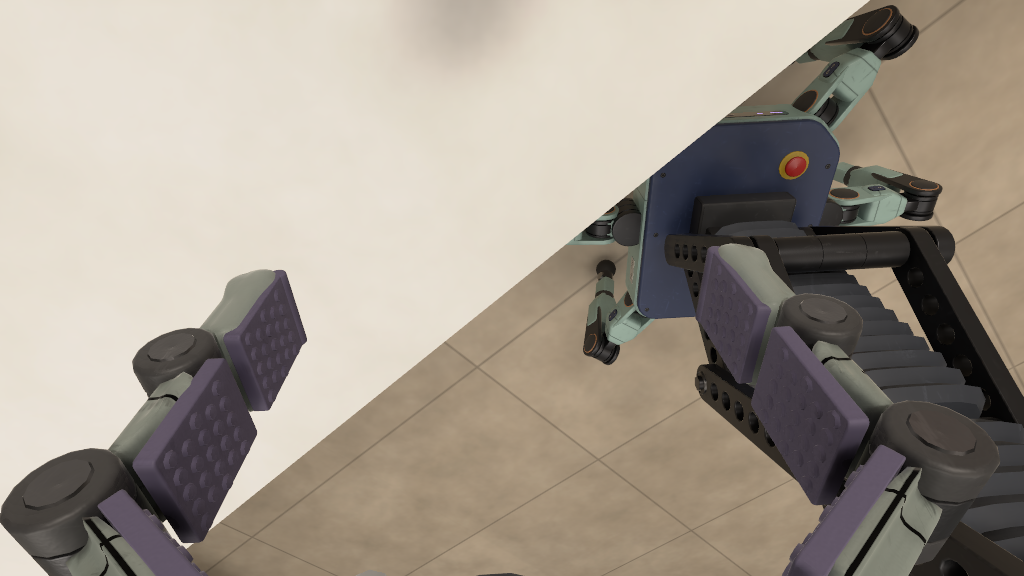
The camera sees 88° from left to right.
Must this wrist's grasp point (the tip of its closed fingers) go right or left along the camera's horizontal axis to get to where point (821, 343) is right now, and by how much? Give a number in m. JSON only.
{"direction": "right", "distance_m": 0.062}

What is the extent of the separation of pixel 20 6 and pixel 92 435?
31.9 centimetres

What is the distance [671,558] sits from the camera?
78.91 inches

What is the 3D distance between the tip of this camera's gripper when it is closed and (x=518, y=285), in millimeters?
1172

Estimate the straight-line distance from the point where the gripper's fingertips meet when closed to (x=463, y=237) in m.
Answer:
0.21

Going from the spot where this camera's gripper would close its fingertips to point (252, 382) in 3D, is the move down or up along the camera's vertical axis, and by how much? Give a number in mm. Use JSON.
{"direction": "down", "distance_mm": 20}

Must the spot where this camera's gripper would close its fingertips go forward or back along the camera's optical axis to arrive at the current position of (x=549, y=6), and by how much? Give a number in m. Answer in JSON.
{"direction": "forward", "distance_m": 0.132}

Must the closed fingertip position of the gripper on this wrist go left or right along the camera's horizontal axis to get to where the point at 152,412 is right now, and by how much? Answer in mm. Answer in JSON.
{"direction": "left", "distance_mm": 60}

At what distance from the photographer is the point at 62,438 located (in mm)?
424

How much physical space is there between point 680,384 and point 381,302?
4.311 feet

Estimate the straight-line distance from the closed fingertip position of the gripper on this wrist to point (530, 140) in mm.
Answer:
191

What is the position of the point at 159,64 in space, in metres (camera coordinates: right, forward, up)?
(-0.186, 0.279, 0.118)

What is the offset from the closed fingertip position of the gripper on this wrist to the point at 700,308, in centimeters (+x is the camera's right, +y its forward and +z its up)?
(5.4, 0.1, -0.4)

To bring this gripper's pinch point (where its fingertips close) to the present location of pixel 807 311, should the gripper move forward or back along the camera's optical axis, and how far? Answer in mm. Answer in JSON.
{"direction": "back", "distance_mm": 34}

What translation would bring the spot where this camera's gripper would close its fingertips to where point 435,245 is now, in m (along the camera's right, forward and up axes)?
(-0.047, 0.204, 0.029)

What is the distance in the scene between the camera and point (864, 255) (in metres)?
0.62

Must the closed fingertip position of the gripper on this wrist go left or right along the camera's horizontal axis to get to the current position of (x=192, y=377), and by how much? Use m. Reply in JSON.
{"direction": "left", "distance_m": 0.057}

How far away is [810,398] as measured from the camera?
3.70 inches

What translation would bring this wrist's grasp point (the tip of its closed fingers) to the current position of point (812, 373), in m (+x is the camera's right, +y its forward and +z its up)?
(0.057, -0.046, -0.014)

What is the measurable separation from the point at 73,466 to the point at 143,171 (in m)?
0.29
